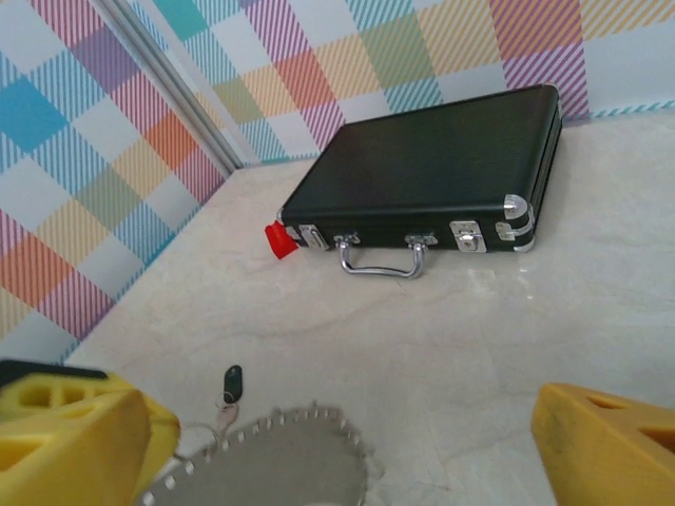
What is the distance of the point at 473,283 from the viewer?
39.1 cm

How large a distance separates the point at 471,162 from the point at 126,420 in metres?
0.392

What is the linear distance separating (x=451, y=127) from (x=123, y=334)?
0.547 m

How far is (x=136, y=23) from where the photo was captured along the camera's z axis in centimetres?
74.4

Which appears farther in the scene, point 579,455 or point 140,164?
point 140,164

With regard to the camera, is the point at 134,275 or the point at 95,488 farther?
the point at 134,275

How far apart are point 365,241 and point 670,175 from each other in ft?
0.962

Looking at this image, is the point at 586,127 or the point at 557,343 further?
the point at 586,127

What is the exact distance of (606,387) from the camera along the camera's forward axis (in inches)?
10.99

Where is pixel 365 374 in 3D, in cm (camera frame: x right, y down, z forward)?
(3.0, 10.9, 37.6)

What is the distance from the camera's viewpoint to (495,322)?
1.157ft

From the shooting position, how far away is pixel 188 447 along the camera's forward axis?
0.412 metres

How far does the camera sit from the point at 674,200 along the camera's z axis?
0.353 metres

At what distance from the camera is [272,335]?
470 millimetres

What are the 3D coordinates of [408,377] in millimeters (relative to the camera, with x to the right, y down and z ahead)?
(65, 105, 354)

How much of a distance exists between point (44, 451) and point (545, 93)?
50.1 cm

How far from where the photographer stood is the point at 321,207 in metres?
0.487

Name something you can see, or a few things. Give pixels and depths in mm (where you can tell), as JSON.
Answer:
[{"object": "black case", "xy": [432, 169], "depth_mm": 434}, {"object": "keyring", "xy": [233, 384]}]
